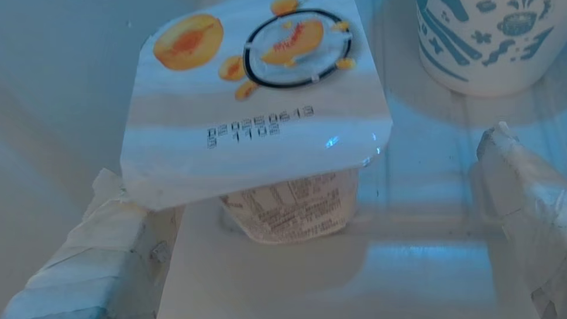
point (350,283) observed depth (cm):
14
range point (437,38) to point (476,100) (cm):
3
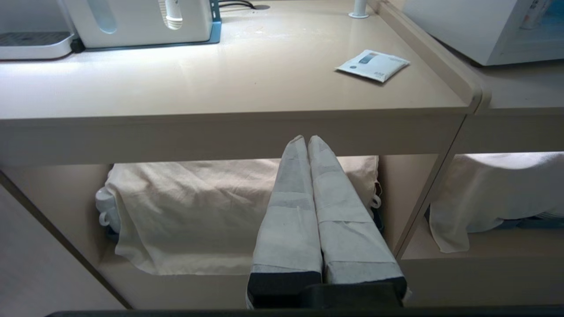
point (184,286) observed depth (cm):
86
range point (388,219) to point (391,161) (cm):
16
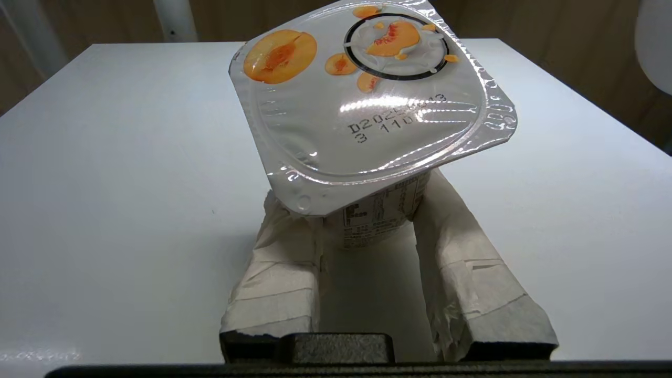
point (611,353) observed depth (cm):
14
range point (575,349) to point (488,19) (cm):
53
